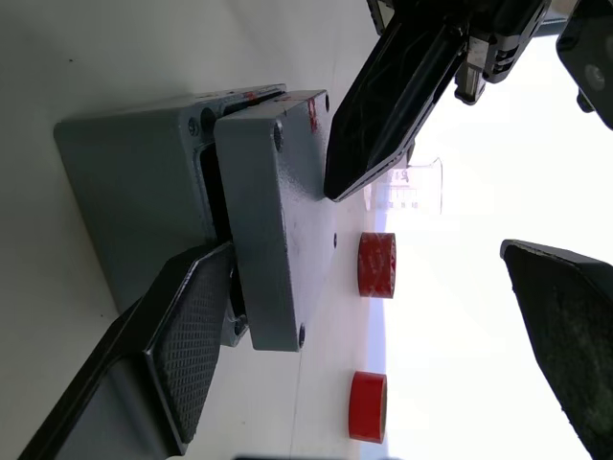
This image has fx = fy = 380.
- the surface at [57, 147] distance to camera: 9 centimeters
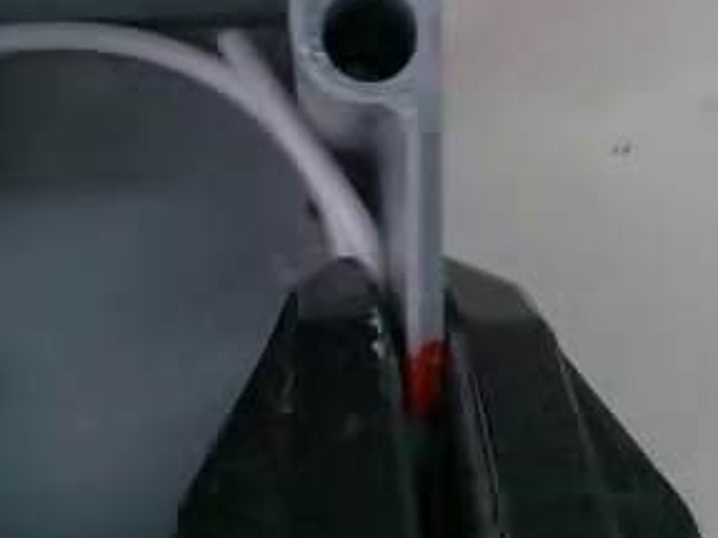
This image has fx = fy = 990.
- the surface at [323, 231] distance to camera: 11 centimeters
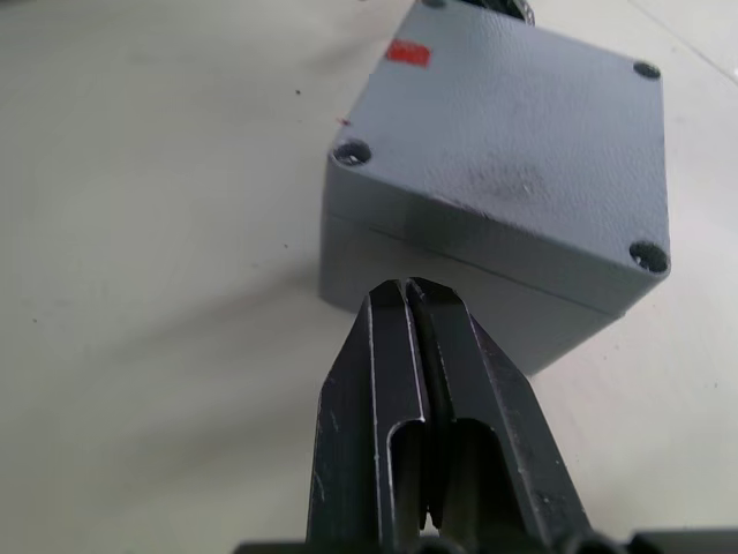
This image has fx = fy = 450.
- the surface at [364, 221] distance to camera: 10 centimeters
